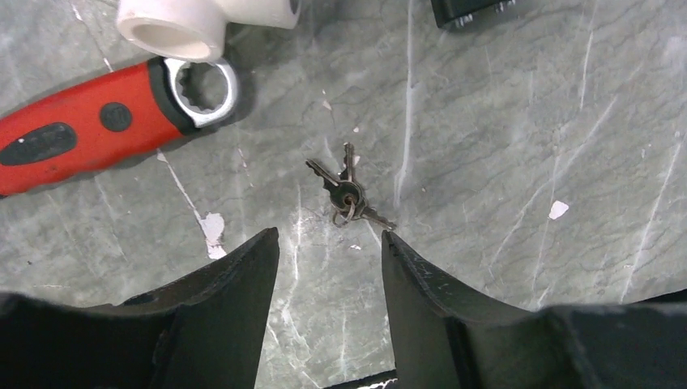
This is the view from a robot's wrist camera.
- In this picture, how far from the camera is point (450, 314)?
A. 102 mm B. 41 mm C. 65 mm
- C.
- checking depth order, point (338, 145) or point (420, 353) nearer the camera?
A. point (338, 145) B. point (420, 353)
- B.
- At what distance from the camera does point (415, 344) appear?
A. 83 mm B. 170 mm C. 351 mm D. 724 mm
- A.
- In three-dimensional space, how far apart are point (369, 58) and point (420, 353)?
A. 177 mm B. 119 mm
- B.
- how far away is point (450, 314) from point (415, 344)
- 23 mm
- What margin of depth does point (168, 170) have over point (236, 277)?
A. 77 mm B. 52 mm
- A.
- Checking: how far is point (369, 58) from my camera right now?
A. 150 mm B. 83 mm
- A.
